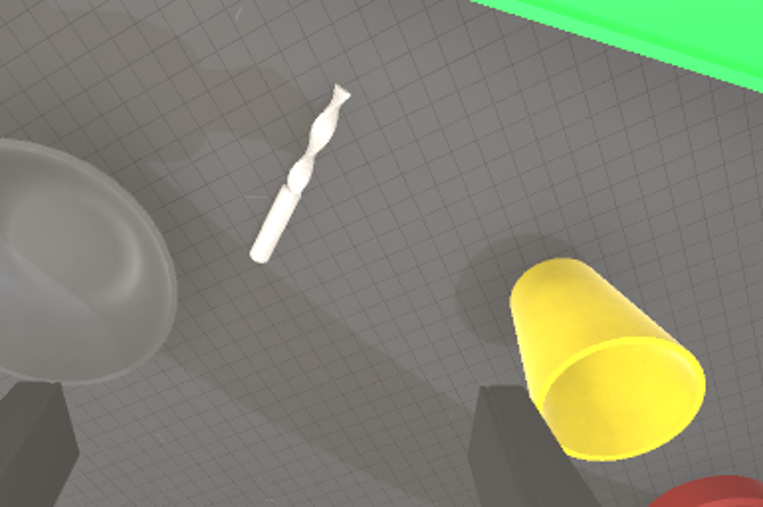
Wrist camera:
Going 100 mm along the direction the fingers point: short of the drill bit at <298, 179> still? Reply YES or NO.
YES
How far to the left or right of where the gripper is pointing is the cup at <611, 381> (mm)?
146 mm right
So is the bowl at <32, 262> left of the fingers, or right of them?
Left
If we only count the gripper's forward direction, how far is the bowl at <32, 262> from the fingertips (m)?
0.170 m
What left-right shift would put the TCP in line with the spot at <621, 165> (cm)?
14.8 cm right
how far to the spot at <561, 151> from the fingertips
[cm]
20.3 cm
